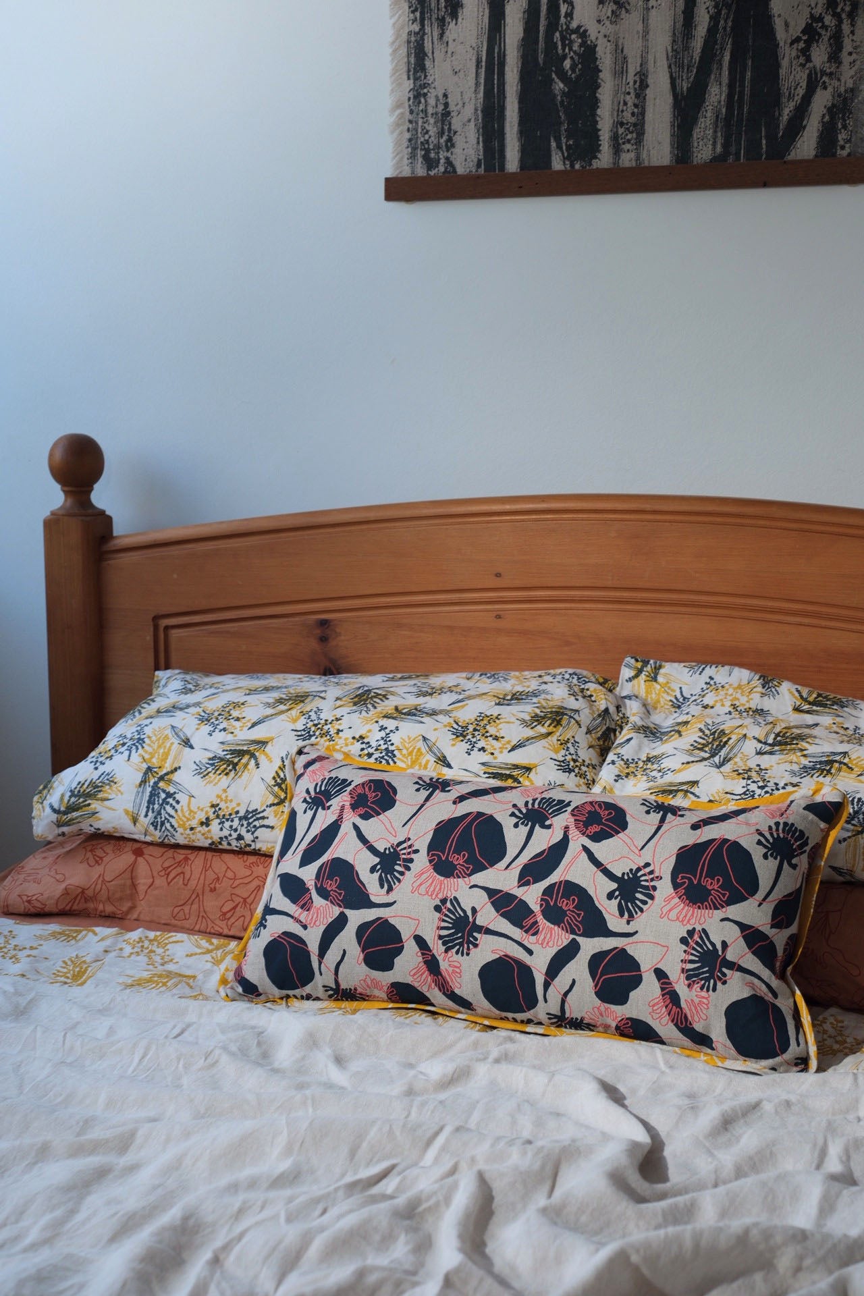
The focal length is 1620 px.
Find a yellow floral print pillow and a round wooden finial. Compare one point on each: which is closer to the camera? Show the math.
Yellow floral print pillow: pixel (366, 717), depth ≈ 186.2 cm
Round wooden finial: pixel (77, 472), depth ≈ 215.8 cm
Depths: 186.2 < 215.8
Closer: yellow floral print pillow
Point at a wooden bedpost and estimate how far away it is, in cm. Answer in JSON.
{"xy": [75, 601], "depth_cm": 216.8}
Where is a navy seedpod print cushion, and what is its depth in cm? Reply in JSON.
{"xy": [544, 908], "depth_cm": 155.3}
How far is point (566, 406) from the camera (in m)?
2.116
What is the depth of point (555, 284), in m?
2.103
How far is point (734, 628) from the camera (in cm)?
200.2
